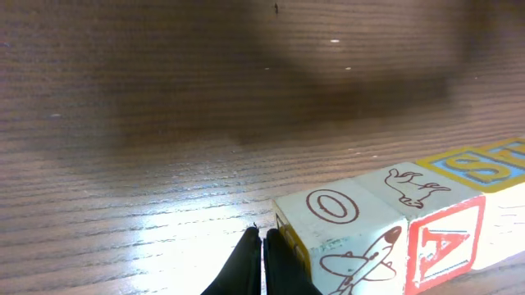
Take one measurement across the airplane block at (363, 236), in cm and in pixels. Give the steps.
Real size ~ 3.8 cm
Opposite edges: (284, 236), (406, 236)
Apparent size = 406 - 284 = 122 px
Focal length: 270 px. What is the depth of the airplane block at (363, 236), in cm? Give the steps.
Depth = focal length * real size / apparent size = 270 * 3.8 / 122 = 8.4 cm
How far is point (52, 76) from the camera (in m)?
0.11
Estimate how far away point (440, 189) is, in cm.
9.4
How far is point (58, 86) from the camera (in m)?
0.12
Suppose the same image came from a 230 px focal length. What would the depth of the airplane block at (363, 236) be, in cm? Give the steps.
Depth = focal length * real size / apparent size = 230 * 3.8 / 122 = 7.2 cm
